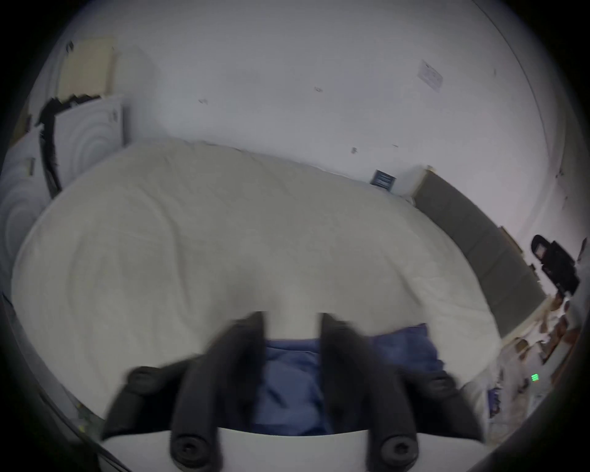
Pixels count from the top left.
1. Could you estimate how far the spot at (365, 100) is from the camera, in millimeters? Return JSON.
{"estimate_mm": 780}
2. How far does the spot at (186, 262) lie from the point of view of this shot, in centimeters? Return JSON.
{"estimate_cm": 29.5}
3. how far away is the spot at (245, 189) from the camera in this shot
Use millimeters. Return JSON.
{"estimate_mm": 543}
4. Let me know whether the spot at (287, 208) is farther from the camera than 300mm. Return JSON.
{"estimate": true}
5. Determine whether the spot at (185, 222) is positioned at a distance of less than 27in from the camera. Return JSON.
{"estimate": true}
